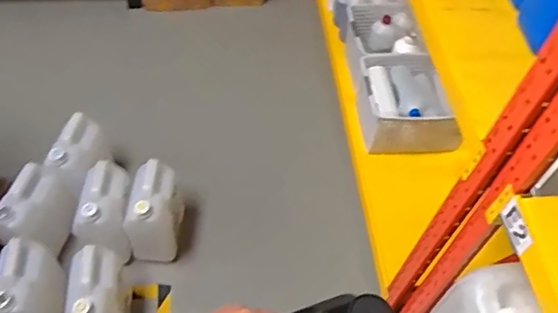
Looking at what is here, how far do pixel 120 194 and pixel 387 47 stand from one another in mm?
1031

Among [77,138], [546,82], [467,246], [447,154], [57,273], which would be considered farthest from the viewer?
[447,154]

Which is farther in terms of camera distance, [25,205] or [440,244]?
[25,205]

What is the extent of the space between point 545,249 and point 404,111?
2.845ft

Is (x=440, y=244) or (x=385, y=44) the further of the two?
(x=385, y=44)

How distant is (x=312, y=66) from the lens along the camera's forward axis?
2549 mm

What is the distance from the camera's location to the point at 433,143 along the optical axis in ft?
5.406

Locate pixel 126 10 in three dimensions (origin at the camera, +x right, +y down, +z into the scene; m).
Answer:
(-0.693, -0.663, 2.379)

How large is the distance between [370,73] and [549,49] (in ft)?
3.259

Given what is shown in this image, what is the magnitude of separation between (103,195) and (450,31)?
0.973 m

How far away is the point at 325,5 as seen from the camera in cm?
224.3

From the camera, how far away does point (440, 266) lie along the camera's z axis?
114.2 centimetres

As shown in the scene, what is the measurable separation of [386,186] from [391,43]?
1.641 feet

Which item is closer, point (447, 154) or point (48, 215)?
point (48, 215)

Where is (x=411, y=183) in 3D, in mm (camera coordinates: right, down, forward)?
(454, 94, 1801)

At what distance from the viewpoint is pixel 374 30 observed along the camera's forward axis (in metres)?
1.833

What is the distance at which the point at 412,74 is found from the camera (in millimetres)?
1766

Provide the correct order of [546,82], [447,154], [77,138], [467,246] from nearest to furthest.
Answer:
[546,82] → [467,246] → [77,138] → [447,154]

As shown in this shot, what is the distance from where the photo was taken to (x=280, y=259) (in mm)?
1594

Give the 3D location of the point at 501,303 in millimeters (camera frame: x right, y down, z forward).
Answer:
(432, 285, 1015)

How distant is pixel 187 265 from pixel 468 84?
0.998 meters

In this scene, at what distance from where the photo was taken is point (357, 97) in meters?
1.844

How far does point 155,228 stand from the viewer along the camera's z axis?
1.557 meters
